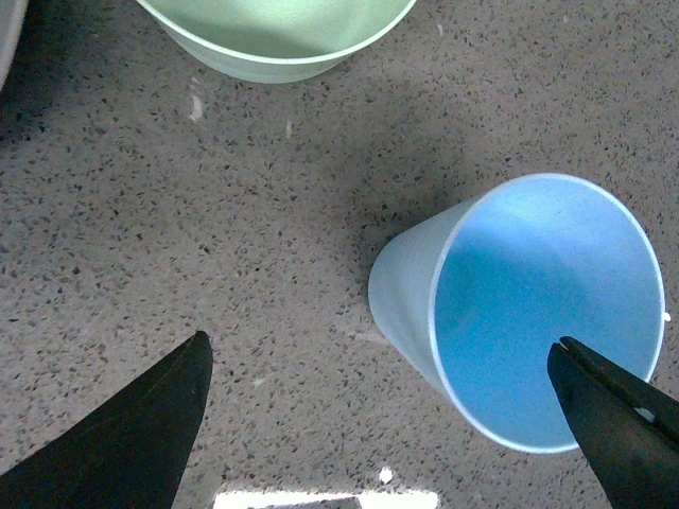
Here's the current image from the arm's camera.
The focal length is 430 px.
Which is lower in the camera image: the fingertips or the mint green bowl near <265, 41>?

the fingertips

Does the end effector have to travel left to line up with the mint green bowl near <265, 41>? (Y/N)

Y

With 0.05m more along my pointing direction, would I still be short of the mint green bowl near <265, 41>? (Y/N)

Y

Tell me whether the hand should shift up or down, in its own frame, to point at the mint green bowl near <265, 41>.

up

